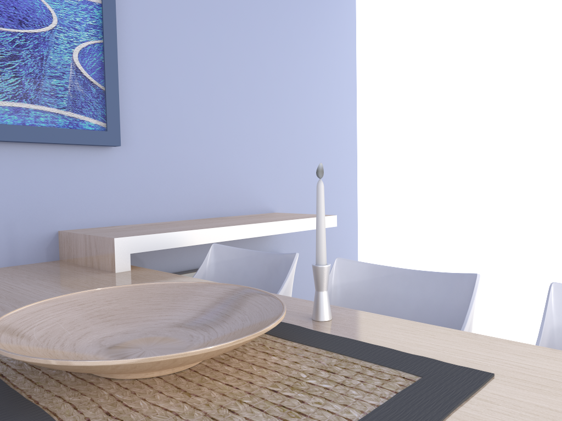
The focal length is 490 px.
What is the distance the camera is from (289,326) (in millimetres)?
1021

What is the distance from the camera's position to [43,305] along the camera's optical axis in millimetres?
940

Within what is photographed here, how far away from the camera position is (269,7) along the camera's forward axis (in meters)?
2.86

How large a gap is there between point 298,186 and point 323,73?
0.80 m

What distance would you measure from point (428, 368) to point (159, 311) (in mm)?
548

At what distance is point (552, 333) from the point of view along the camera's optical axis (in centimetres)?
106

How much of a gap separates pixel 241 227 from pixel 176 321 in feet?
3.76

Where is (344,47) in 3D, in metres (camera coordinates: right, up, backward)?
(0.45, 1.15, -3.42)

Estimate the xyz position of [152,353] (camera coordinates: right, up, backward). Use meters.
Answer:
(-0.22, -0.25, -0.84)

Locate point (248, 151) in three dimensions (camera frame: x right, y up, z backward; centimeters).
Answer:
(-19, 34, -277)

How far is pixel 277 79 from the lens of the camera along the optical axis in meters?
2.93

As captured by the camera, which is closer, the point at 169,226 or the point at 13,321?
the point at 13,321

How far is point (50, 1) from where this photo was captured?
1887 millimetres

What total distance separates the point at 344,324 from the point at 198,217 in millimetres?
1606

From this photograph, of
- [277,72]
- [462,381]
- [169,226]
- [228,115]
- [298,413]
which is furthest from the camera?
[277,72]

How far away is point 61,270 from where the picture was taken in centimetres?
176

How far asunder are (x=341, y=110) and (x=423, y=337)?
8.71ft

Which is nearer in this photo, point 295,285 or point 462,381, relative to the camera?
point 462,381

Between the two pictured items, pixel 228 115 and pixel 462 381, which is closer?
pixel 462 381

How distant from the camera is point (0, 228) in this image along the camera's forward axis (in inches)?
72.6

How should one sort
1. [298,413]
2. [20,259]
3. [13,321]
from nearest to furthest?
[298,413] → [13,321] → [20,259]

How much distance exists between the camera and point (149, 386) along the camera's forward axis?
0.74 m

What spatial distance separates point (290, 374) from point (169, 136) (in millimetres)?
1818
